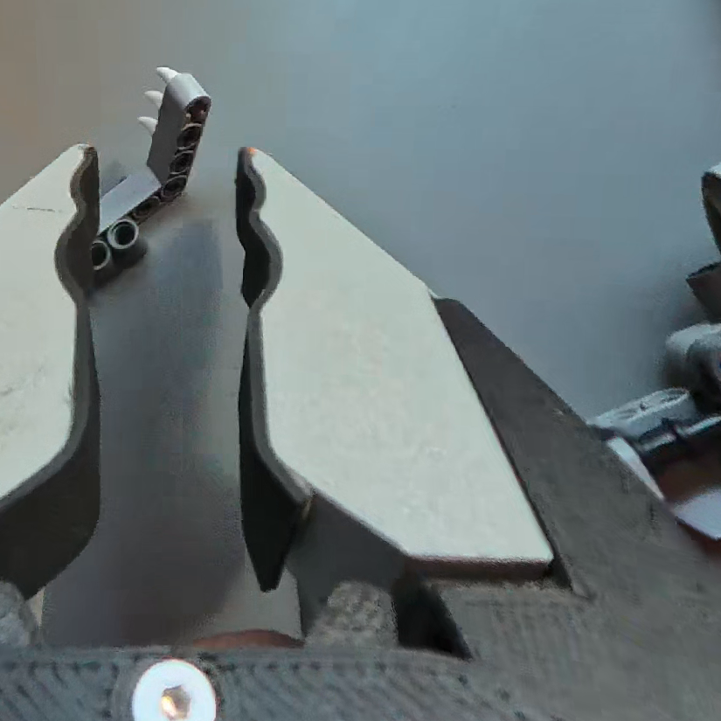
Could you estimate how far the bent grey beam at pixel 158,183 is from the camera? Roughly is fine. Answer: 15 centimetres.
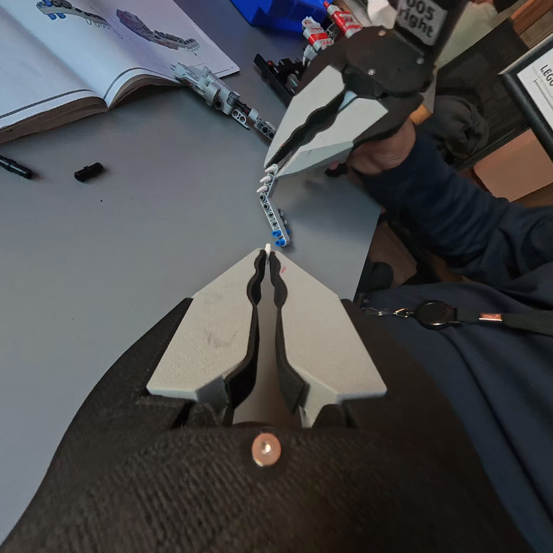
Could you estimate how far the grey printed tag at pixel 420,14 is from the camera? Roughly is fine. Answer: 19 centimetres.
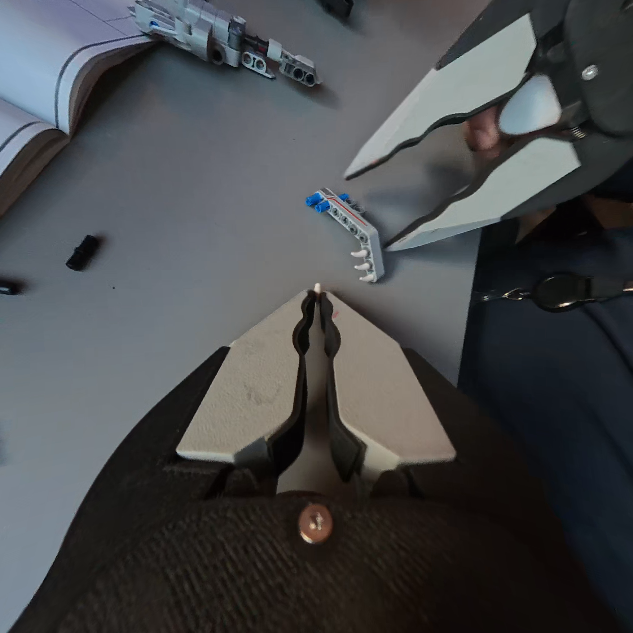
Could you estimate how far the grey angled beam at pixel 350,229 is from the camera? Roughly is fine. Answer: 17 centimetres.
